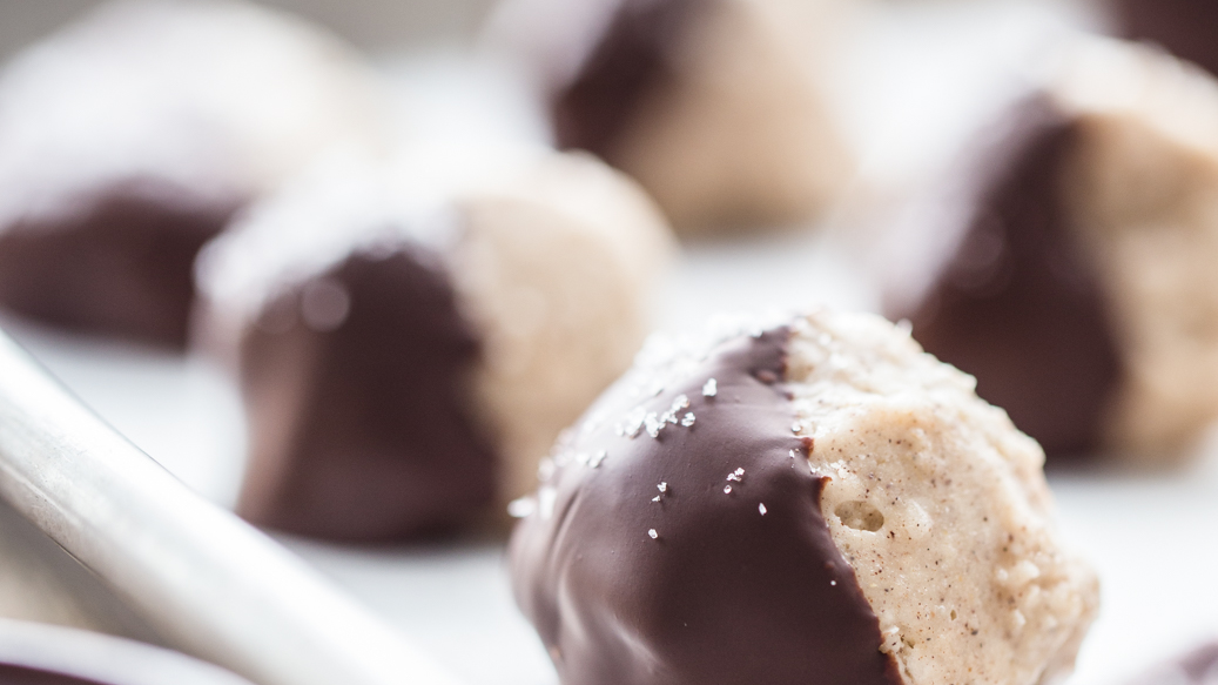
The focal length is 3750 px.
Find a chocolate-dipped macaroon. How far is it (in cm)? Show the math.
Pixel: (795, 565)
Edge pixels: (512, 557), (1095, 582)
Span in the image = √((1095 - 512)² + (582 - 557)²) = 584 px
Actual span ≈ 3.9 cm
Distance from the camera = focal length · actual span / span in the image = 3750 · 3.9 / 584 = 25.0 cm
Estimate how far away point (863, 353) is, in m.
0.260
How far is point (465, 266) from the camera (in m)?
0.304
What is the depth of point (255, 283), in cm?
30.7
